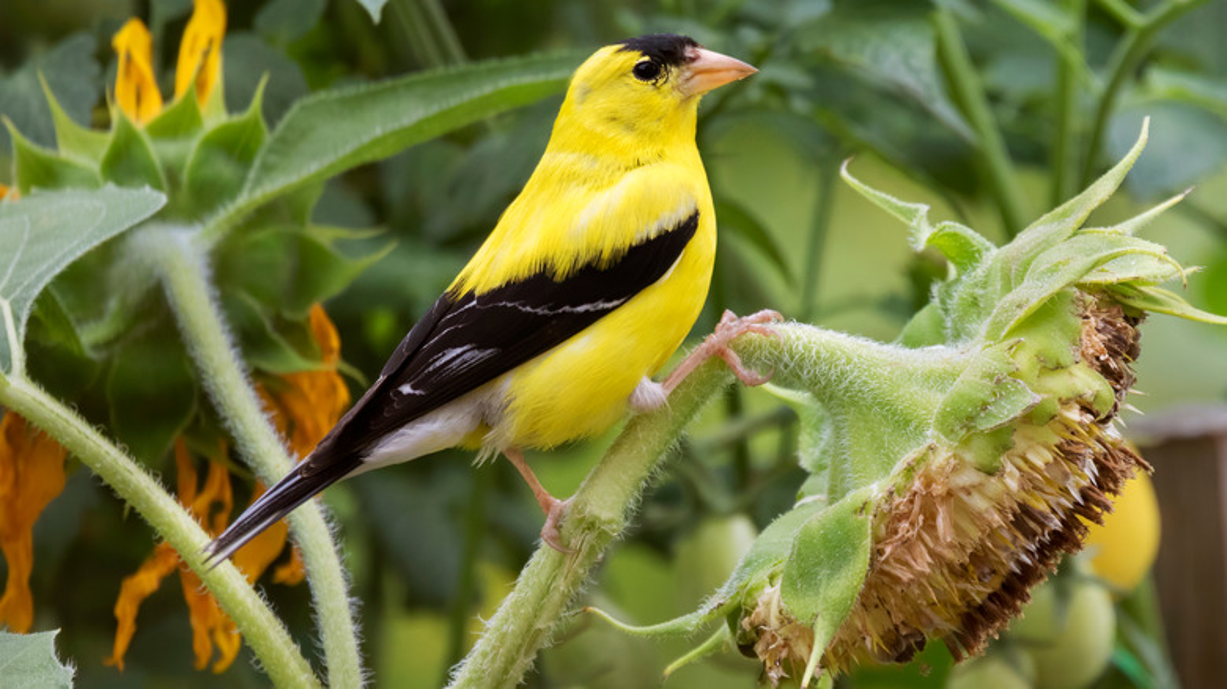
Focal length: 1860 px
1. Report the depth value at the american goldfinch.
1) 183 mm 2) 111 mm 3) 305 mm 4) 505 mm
3
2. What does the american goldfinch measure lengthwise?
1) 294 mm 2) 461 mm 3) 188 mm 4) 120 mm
4
